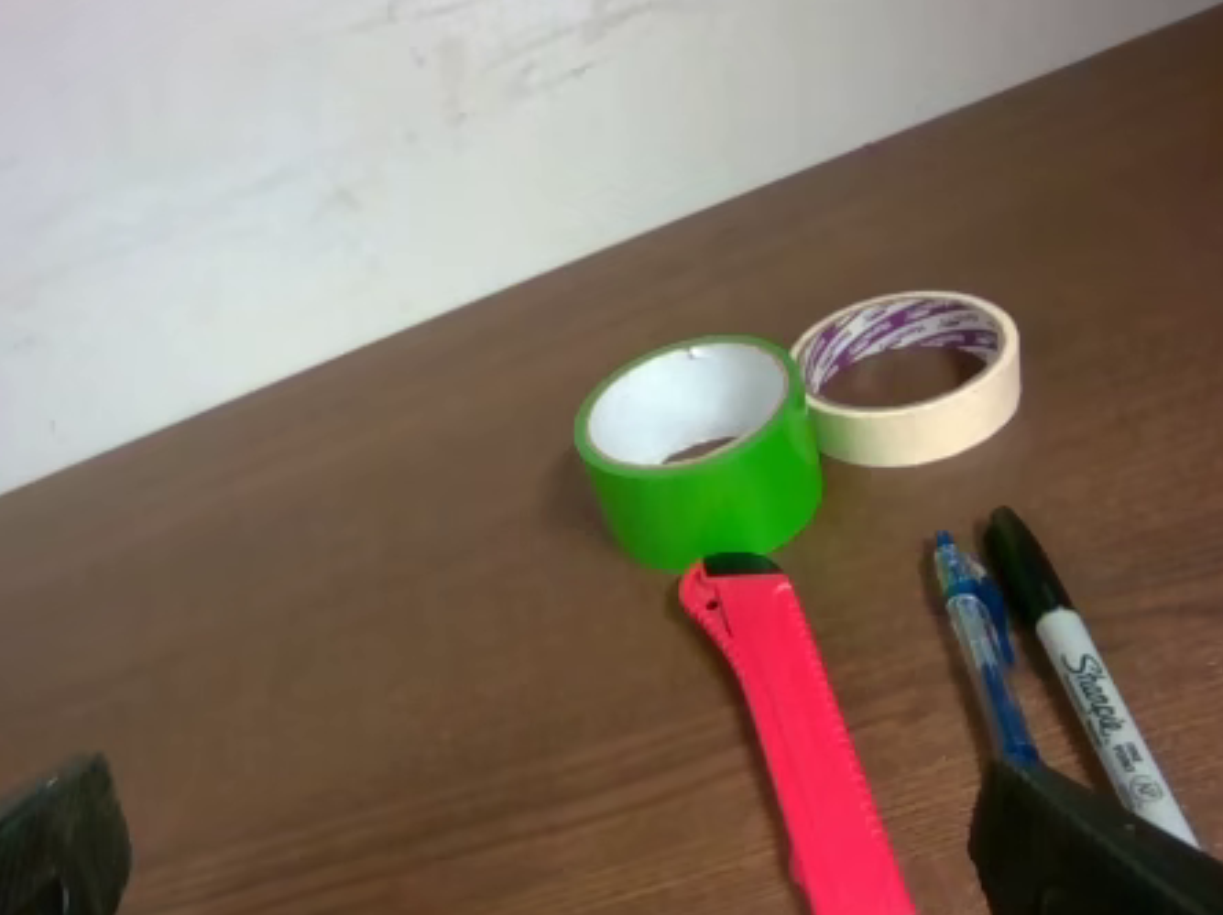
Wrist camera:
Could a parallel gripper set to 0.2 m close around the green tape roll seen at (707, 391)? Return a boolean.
True
